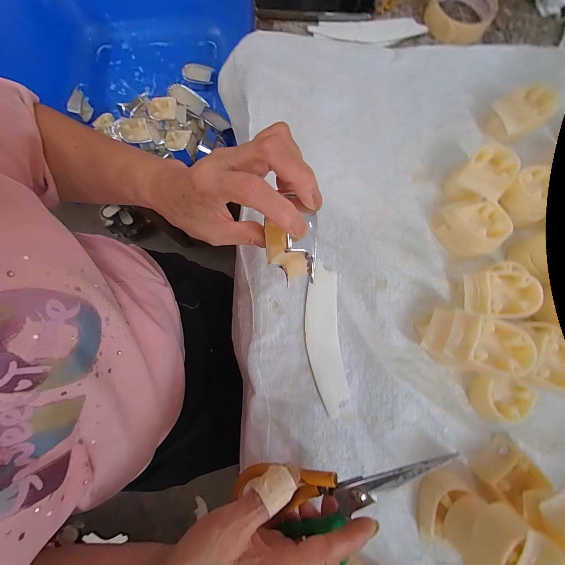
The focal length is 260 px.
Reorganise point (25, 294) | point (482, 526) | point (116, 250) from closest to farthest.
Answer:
point (25, 294) < point (482, 526) < point (116, 250)

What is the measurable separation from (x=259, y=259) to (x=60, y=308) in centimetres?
17.9

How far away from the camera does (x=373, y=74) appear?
1.113ft

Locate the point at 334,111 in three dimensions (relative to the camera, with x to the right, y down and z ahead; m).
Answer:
(0.064, -0.212, 0.326)

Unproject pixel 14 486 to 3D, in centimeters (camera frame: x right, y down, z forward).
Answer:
(-15.1, 11.5, 14.8)

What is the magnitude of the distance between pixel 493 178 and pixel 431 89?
163 millimetres

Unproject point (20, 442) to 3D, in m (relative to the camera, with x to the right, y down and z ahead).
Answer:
(-0.157, 0.096, 0.158)

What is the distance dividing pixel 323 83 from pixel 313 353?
32.9cm

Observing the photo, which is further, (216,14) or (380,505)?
(216,14)

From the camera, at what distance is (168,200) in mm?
197

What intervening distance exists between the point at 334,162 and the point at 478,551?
380 millimetres

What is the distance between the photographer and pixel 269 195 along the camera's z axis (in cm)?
15.1

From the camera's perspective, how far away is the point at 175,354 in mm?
293

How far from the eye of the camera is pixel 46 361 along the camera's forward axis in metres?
0.16

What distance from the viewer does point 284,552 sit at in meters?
0.17

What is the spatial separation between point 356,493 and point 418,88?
0.45 meters

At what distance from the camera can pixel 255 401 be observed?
0.872 feet

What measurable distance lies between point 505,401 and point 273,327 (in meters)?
0.24

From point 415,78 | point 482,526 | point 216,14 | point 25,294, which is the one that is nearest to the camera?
point 25,294

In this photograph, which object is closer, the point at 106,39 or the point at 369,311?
the point at 369,311

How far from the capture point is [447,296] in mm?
290

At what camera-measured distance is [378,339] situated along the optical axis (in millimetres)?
279

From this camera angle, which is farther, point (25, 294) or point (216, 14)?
point (216, 14)
